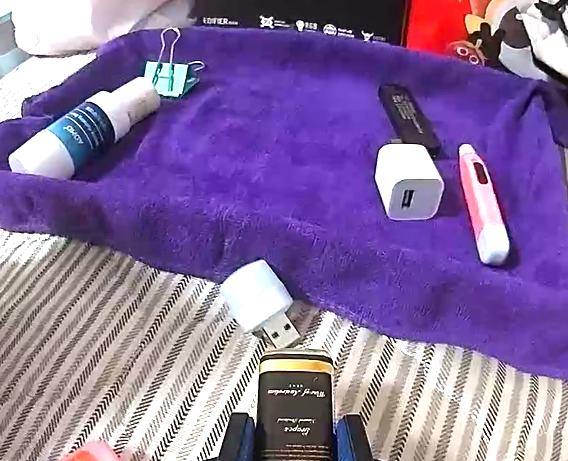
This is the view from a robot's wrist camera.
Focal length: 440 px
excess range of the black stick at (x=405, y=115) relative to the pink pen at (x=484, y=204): 2.6 inches.
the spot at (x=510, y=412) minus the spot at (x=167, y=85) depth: -6.7 inches.
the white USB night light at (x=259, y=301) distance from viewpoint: 6.4 inches.
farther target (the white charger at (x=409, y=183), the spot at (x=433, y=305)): The white charger at (x=409, y=183).
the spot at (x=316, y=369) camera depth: 4.8 inches.
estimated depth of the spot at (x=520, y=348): 6.0 inches.
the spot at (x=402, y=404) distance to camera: 5.9 inches.
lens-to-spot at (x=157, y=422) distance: 5.9 inches.
